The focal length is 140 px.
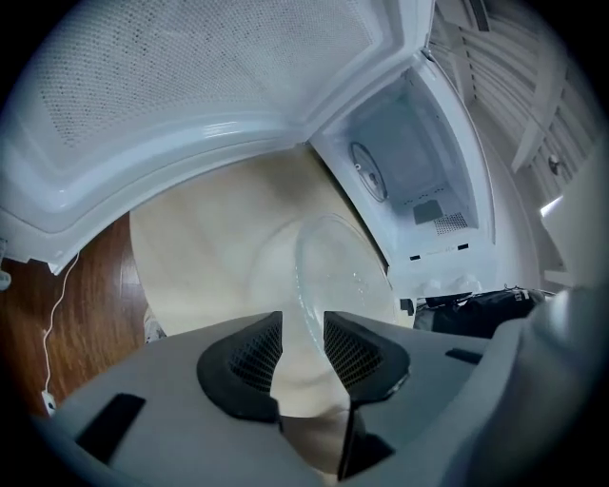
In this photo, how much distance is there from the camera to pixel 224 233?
13.2cm

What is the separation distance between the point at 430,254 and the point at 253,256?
0.330 meters

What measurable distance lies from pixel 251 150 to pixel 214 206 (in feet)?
0.259

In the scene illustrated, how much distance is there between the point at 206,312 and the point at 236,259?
57mm

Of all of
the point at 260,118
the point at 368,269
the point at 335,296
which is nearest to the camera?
the point at 260,118

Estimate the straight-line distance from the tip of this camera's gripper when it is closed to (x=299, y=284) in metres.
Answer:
0.065

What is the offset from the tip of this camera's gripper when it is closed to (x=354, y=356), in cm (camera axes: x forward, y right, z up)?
(-3.8, 2.2, -1.6)

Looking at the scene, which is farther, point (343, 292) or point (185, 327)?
point (343, 292)

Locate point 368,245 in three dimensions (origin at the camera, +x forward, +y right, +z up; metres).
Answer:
(0.313, 0.146, -0.006)

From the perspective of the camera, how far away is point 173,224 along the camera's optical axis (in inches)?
4.04

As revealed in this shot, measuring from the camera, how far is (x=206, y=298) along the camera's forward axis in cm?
10.9

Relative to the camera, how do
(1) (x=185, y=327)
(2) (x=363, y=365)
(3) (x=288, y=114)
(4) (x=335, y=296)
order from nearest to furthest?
(2) (x=363, y=365), (1) (x=185, y=327), (3) (x=288, y=114), (4) (x=335, y=296)

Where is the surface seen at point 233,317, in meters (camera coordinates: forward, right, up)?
(0.119, -0.067, -0.070)

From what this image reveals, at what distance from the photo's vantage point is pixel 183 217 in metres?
0.109

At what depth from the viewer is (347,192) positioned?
0.265 metres

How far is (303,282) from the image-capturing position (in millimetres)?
178

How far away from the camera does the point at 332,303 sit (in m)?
0.200

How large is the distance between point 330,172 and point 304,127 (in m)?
0.121

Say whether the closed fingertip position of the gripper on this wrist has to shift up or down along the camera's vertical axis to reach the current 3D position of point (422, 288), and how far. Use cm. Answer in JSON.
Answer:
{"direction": "down", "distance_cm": 5.1}

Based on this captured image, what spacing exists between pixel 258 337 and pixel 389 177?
0.520 meters

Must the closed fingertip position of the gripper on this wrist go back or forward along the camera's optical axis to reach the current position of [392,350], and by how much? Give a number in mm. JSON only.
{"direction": "back", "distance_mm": 58}

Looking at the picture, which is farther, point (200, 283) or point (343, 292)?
point (343, 292)

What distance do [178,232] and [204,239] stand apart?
2.5cm

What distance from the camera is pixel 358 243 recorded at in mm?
284

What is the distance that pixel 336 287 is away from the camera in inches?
8.40

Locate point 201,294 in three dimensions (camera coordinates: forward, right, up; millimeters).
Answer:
(107, -91, -45)
